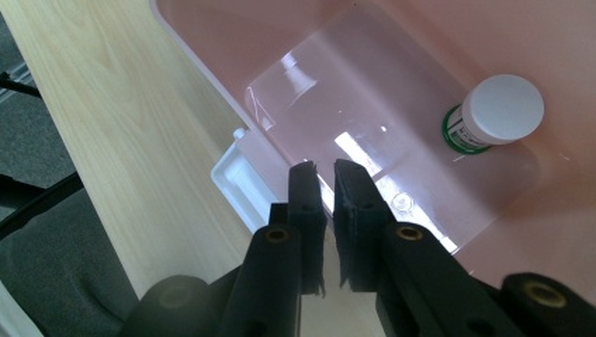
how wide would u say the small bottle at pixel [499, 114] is approx. 3.8cm
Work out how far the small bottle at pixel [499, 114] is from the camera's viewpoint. approx. 17.8cm
